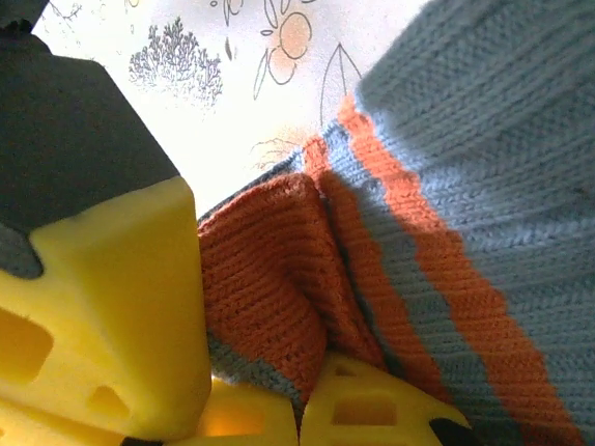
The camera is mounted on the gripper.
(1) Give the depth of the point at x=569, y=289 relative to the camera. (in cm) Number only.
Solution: 5.9
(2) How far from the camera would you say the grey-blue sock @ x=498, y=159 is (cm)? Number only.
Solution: 5.5
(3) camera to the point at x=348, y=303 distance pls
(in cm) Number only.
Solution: 8.3
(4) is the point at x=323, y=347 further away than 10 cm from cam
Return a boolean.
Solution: False
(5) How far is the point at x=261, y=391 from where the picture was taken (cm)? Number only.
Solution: 7.3
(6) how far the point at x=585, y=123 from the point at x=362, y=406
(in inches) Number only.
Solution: 2.2
